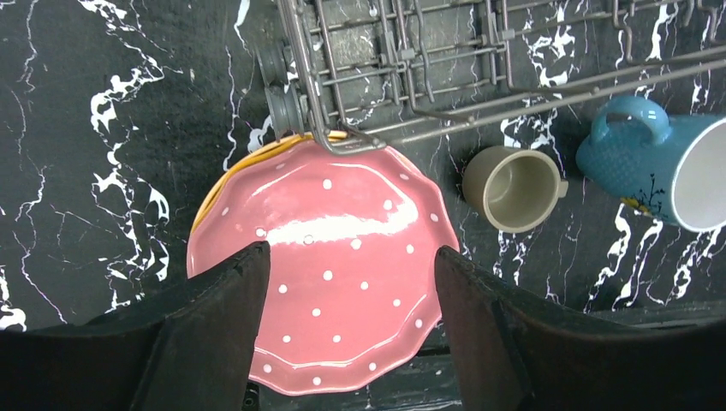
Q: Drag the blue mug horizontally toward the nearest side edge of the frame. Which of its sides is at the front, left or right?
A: right
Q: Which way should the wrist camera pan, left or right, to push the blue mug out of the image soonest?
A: left
